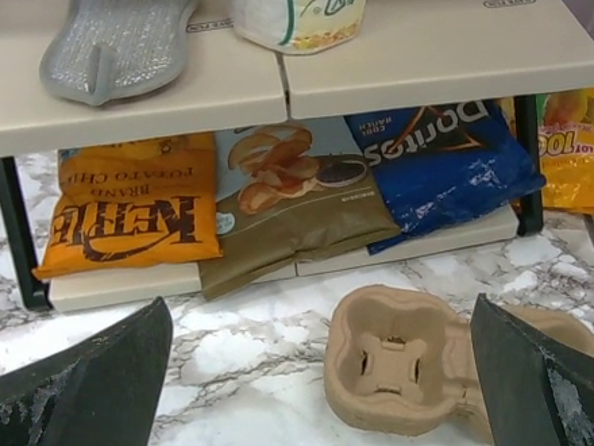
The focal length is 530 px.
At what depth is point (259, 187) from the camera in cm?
53.4

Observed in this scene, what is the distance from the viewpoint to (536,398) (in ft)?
0.315

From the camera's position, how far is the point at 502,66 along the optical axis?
0.365m

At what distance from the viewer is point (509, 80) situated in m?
0.366

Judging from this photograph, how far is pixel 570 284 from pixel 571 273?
14 mm

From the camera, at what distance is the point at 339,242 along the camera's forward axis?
0.499 meters

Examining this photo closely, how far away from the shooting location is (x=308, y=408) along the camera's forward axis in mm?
459

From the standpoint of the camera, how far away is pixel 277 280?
536 millimetres

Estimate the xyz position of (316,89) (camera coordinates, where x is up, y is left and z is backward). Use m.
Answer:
(0.087, -0.014, -0.353)

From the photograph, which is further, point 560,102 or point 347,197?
point 560,102

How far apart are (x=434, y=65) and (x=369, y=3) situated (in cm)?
8.7

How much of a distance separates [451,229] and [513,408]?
0.429 meters

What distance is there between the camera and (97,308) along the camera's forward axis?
0.524 m

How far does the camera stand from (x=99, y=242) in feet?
1.617

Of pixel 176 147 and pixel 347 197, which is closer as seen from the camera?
pixel 347 197

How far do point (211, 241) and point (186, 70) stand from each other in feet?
0.586

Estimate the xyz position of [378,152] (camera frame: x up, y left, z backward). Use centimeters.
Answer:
(7.4, -8.7, -55.7)

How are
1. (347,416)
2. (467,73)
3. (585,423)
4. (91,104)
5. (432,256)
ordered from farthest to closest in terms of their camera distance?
1. (432,256)
2. (347,416)
3. (467,73)
4. (91,104)
5. (585,423)

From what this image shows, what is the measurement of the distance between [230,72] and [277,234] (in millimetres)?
180

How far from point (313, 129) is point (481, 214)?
19.1 centimetres

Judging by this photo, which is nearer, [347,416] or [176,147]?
[347,416]

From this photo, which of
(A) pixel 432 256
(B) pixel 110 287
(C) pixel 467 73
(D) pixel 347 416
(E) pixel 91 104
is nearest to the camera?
(E) pixel 91 104

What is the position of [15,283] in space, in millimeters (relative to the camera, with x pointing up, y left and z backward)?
(-60, 279, -547)
